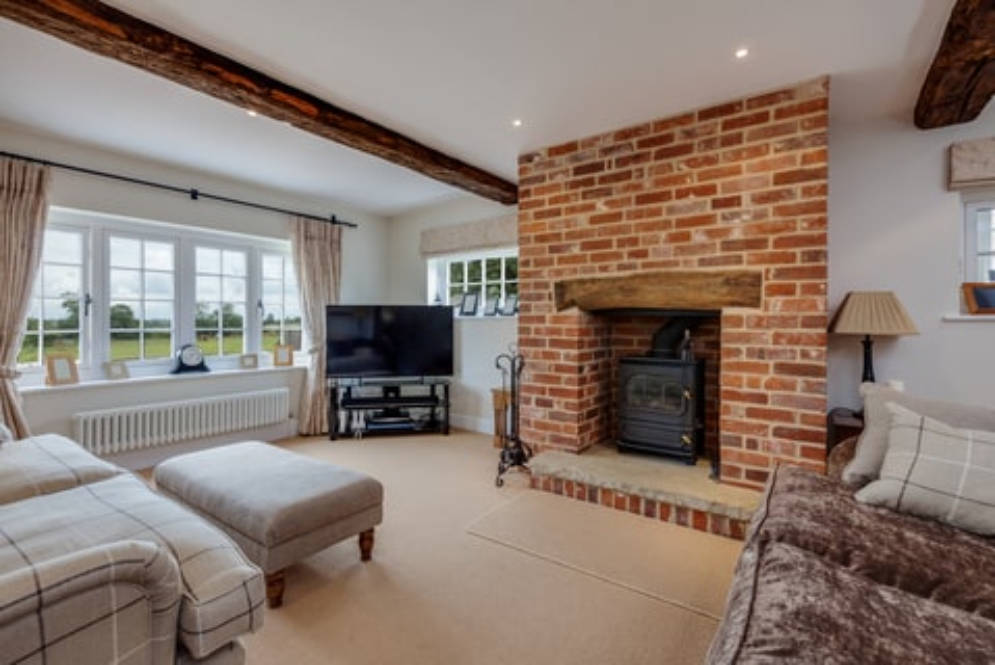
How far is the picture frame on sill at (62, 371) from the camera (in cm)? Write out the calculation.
Edge pixels: (45, 370), (78, 370)
True size ≈ 22.0 cm
Apparent size = 78 - 45 = 33 px
Focal length ≈ 450 px
Distance from the camera = focal length · true size / apparent size = 450 · 22.0 / 33 = 300.0 cm
